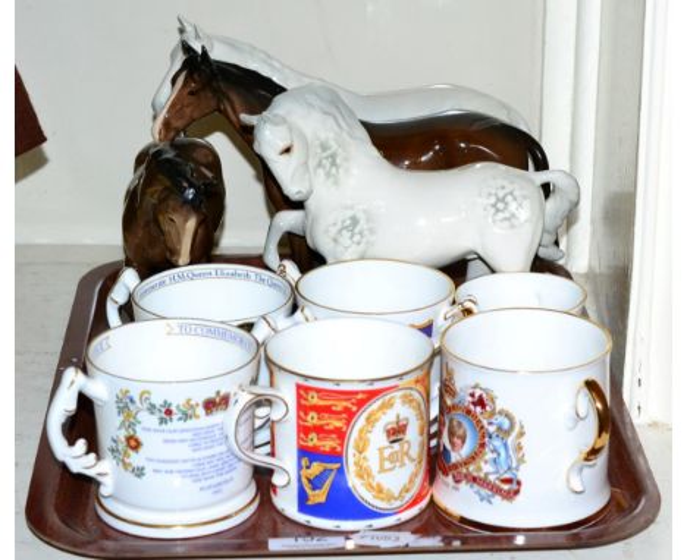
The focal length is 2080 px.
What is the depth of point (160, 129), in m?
1.163
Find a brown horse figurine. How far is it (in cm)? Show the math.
Position in the image: (388, 137)
Edge pixels: (168, 101), (546, 163)
Span in pixels = √((546 - 168)² + (163 - 101)²) = 383 px
Actual span ≈ 21.2 cm
Distance from the camera = focal length × actual span / span in pixels = 2080 × 21.2 / 383 = 115.1 cm
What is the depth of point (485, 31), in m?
1.252
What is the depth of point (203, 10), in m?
1.250
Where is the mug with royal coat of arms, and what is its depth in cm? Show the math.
Position in the image: (524, 420)
Edge pixels: (515, 525), (533, 308)
Span in pixels = √((533 - 515)² + (525 - 308)²) = 218 px
Actual span ≈ 10.0 cm
Distance from the camera = focal length × actual span / span in pixels = 2080 × 10.0 / 218 = 95.4 cm
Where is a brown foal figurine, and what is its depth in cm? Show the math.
Position in the image: (172, 205)
Edge pixels: (150, 274), (193, 138)
Span in pixels = √((193 - 150)² + (274 - 138)²) = 143 px
Actual span ≈ 7.7 cm
Distance from the camera = focal length × actual span / span in pixels = 2080 × 7.7 / 143 = 112.0 cm
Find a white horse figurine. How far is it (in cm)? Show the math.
Position in the image: (355, 101)
Edge pixels: (171, 54), (526, 122)
Span in pixels = √((526 - 171)² + (122 - 54)²) = 361 px
Actual span ≈ 20.5 cm
Distance from the camera = focal length × actual span / span in pixels = 2080 × 20.5 / 361 = 118.1 cm
